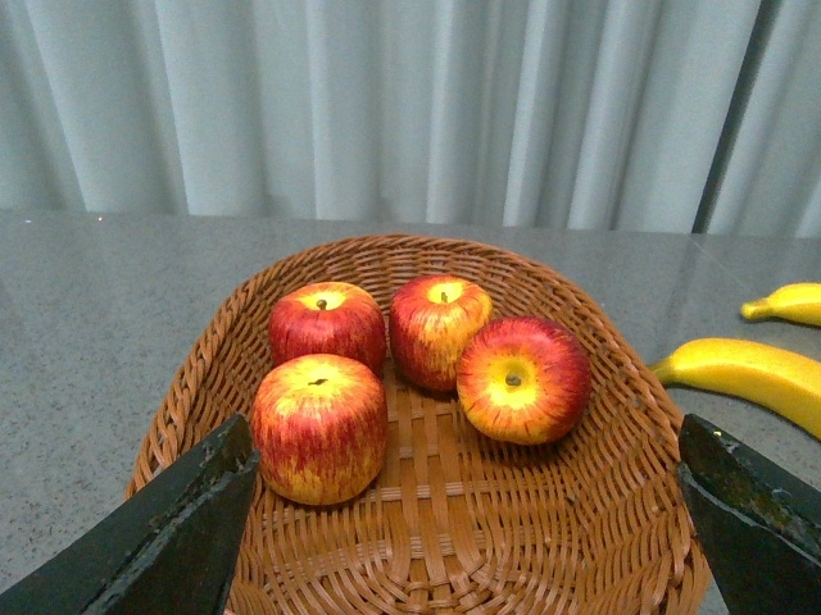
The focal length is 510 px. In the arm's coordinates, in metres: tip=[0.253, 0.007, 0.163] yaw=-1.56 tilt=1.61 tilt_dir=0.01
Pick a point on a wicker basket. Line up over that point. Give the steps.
Wicker basket: pixel (471, 524)
Spot straight below the gripper: below the image
Error right in the image: about 0.027 m
Error up in the image: about 0.096 m
Image right, in the arm's axes = (cos(yaw), sin(yaw)) = (cos(-1.56), sin(-1.56)) = (0.011, -1.000)
Image up, in the arm's axes = (-sin(yaw), cos(yaw)) = (1.000, 0.011)
Move = error right * image right + error up * image up = 0.027 * (0.011, -1.000) + 0.096 * (1.000, 0.011) = (0.096, -0.026) m
Target = tip + move = (0.253, 0.007) + (0.096, -0.026) = (0.349, -0.019) m
Distance to move = sqrt(0.096^2 + (-0.026)^2) = 0.099 m
Lined up before the move (within 0.02 m)? 0.099 >= 0.02, so no
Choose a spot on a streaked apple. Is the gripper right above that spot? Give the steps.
Streaked apple: pixel (522, 372)
Spot straight below the gripper: below the image
Error right in the image: about 0.051 m
Error up in the image: about 0.138 m
Image right, in the arm's axes = (cos(yaw), sin(yaw)) = (cos(-1.56), sin(-1.56)) = (0.011, -1.000)
Image up, in the arm's axes = (-sin(yaw), cos(yaw)) = (1.000, 0.011)
Move = error right * image right + error up * image up = 0.051 * (0.011, -1.000) + 0.138 * (1.000, 0.011) = (0.139, -0.049) m
Target = tip + move = (0.253, 0.007) + (0.139, -0.049) = (0.392, -0.042) m
Distance to move = sqrt(0.139^2 + (-0.049)^2) = 0.147 m
Lined up (within 0.02 m)? 0.147 >= 0.02, so no
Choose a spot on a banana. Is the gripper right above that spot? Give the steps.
Banana: pixel (779, 378)
Spot straight below the gripper: below the image
Error right in the image: about 0.242 m
Error up in the image: about 0.199 m
Image right, in the arm's axes = (cos(yaw), sin(yaw)) = (cos(-1.56), sin(-1.56)) = (0.011, -1.000)
Image up, in the arm's axes = (-sin(yaw), cos(yaw)) = (1.000, 0.011)
Move = error right * image right + error up * image up = 0.242 * (0.011, -1.000) + 0.199 * (1.000, 0.011) = (0.202, -0.240) m
Target = tip + move = (0.253, 0.007) + (0.202, -0.240) = (0.455, -0.233) m
Distance to move = sqrt(0.202^2 + (-0.240)^2) = 0.314 m
Lined up (within 0.02 m)? 0.314 >= 0.02, so no
